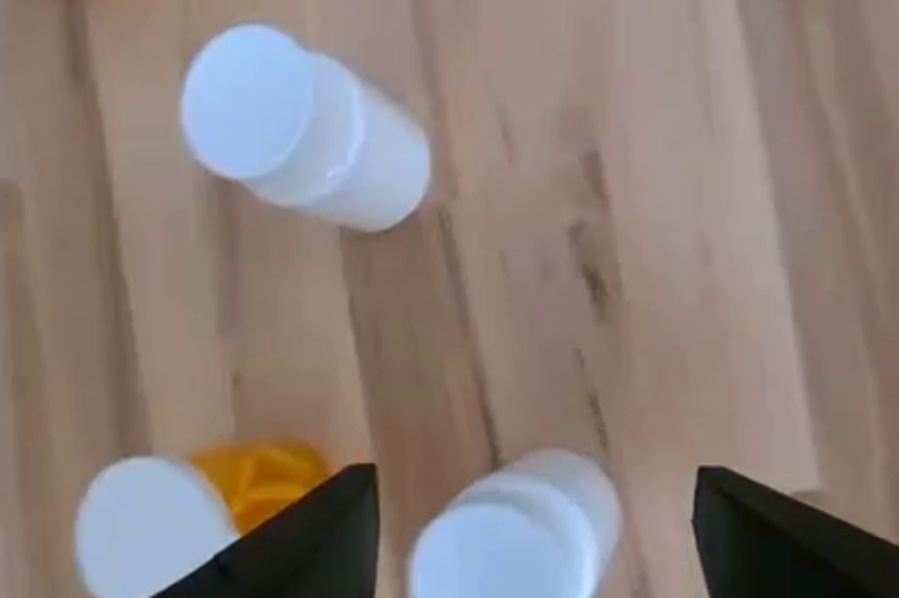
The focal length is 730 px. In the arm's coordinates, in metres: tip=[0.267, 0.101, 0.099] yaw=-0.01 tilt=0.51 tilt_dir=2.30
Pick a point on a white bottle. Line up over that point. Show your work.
White bottle: at (511, 558)
Where the gripper would land: (644, 434)
Offset right in the picture ~ -0.019 m
Offset up in the picture ~ -0.022 m
Picture right, in the arm's axes = (cos(yaw), sin(yaw)) = (cos(-0.01), sin(-0.01)) = (1.000, -0.010)
Picture up, in the arm's axes = (-sin(yaw), cos(yaw)) = (0.010, 1.000)
Move = offset right * picture right + offset up * picture up = -0.019 * (1.000, -0.010) + (-0.022) * (0.010, 1.000) = (-0.019, -0.022) m
New position = tip + move = (0.267, 0.101) + (-0.019, -0.022) = (0.248, 0.079) m
Length of the move = sqrt((-0.019)**2 + (-0.022)**2) = 0.029 m
Lined up before moving (within 0.02 m)? 0.029 >= 0.02, so no
